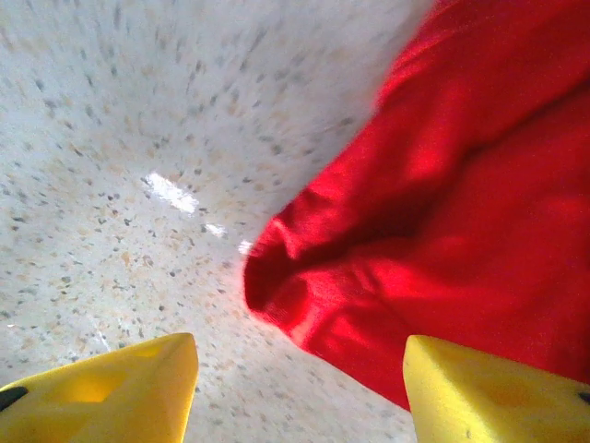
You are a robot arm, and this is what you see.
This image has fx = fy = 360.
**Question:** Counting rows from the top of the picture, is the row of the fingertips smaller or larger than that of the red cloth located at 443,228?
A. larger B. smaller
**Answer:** A

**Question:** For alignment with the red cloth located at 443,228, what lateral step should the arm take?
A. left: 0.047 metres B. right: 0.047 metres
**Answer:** B

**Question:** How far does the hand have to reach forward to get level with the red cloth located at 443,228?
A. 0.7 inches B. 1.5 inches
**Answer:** B

